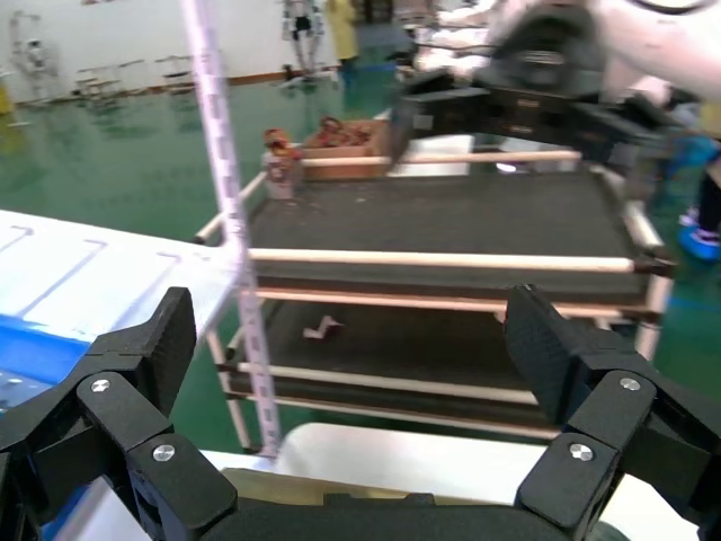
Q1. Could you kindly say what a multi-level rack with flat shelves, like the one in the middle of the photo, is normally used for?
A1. Holding or storing items

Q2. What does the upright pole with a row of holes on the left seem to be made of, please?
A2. Metal

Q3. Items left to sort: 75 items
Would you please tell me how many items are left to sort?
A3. There are 75 items left to sort.

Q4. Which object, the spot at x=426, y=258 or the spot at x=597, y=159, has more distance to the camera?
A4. the spot at x=426, y=258

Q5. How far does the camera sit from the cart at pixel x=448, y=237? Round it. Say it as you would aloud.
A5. one hundred twenty-eight centimetres

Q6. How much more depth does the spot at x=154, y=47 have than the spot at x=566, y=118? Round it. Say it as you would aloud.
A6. five hundred forty-seven centimetres

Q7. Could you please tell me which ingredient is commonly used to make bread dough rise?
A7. Yeast

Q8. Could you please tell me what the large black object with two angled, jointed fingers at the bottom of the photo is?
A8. A robot gripper

